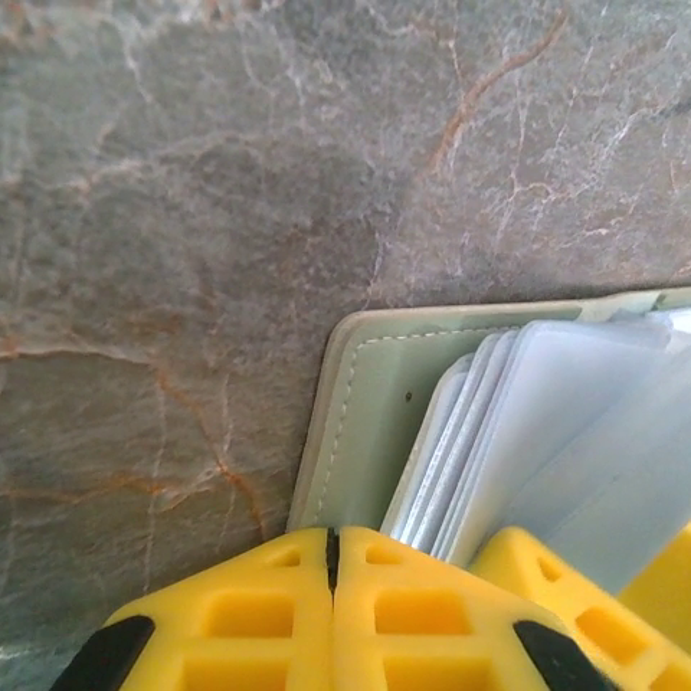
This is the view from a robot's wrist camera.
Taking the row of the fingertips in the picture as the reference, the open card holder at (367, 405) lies above it.
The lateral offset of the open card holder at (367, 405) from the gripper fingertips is 0.5 centimetres right.
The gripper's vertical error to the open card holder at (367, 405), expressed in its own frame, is 2.6 centimetres up.
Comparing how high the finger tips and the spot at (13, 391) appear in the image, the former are lower.
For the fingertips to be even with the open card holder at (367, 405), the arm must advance 0.5 centimetres.
